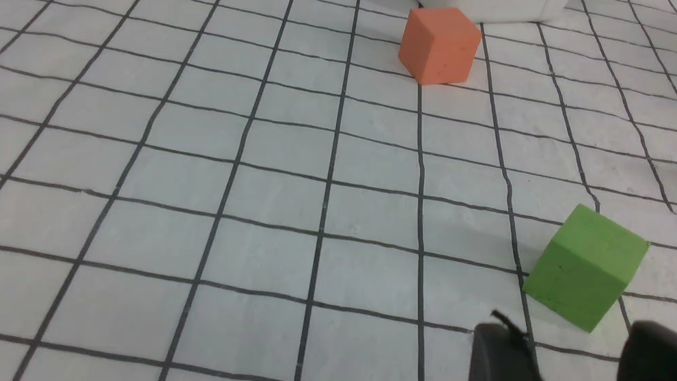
Looking through the camera, pixel <190, 306> is about 25 centimetres away.
The straight-line distance between pixel <202, 341> and pixel <85, 99> is 17 centimetres.
Comparing how far pixel <290, 81> and pixel <376, 298> are from the camera, the nearer is pixel <376, 298>.
Seen from the camera, of pixel <469, 117> and pixel <346, 206> the further one is pixel <469, 117>.
Along the camera's viewing axis, pixel <202, 341> is 24 centimetres out.
In this image, the depth of pixel <85, 99> is roughly 34 centimetres.
